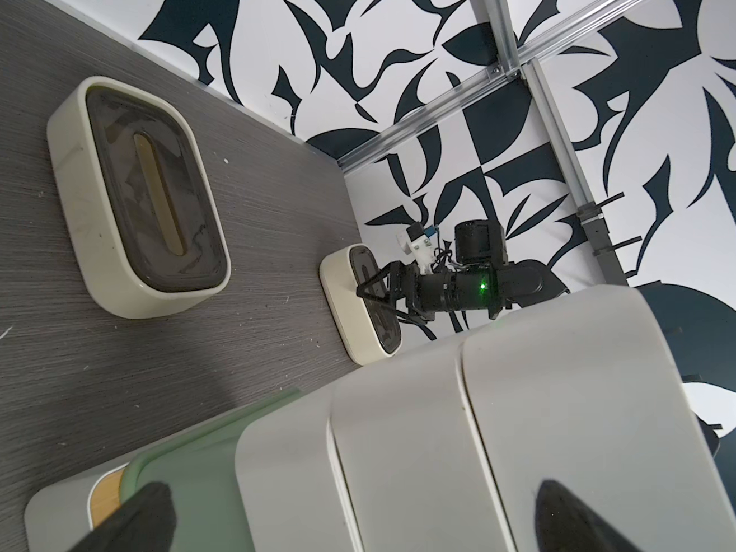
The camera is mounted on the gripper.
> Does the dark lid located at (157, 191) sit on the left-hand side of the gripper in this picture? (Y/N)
Y
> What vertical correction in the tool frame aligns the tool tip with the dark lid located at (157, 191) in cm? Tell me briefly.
You need 0.9 centimetres up.
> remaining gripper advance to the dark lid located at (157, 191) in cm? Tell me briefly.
The dark lid located at (157, 191) is 29.1 centimetres ahead.
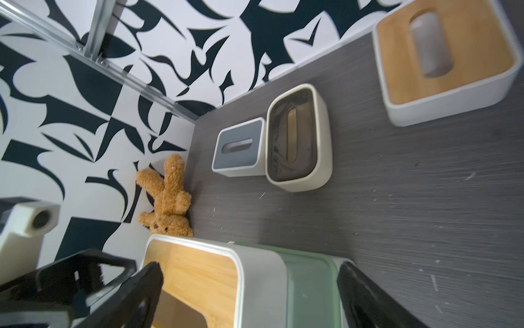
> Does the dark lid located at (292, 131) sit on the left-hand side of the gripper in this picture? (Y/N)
N
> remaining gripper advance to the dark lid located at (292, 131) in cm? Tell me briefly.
The dark lid located at (292, 131) is 29.9 centimetres ahead.
